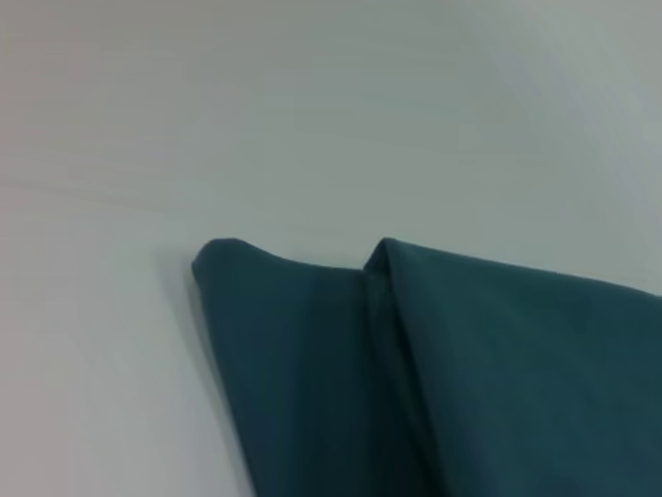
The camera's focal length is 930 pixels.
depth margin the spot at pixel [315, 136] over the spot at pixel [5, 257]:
14.0cm
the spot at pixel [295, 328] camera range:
31.1cm
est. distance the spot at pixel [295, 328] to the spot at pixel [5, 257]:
9.4cm
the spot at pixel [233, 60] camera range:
46.6cm
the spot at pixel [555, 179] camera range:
50.1cm
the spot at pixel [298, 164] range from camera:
40.9cm
